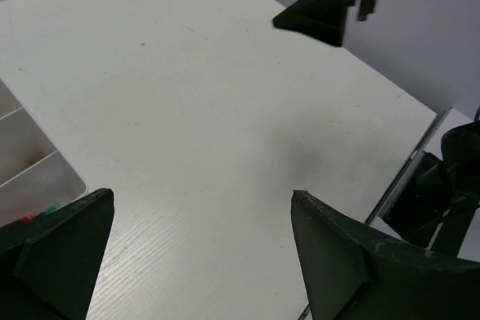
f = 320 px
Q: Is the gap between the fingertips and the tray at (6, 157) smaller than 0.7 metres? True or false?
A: True
